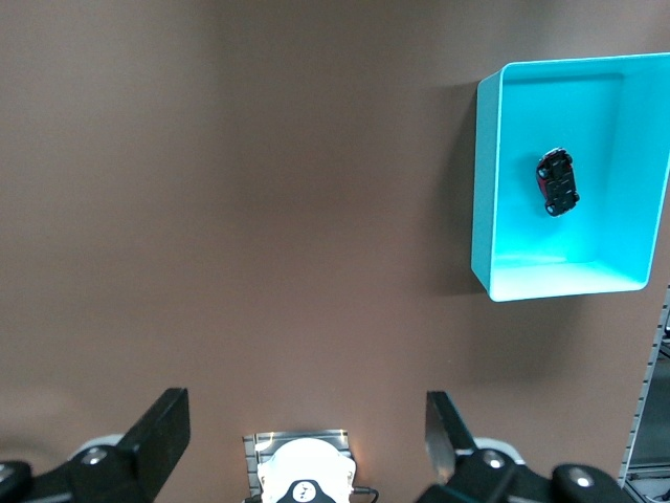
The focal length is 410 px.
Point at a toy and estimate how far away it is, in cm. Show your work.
Pixel: (557, 182)
Edge pixels: (551, 150), (562, 214)
Size in pixels = √((562 − 551)² + (214 − 150)²) = 65 px
Physical size ≈ 10.4 cm
Depth = focal length × physical size / size in pixels = 410 × 10.4 / 65 = 65.6 cm
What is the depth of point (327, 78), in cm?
58.3
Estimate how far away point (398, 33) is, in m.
0.571
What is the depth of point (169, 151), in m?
0.602
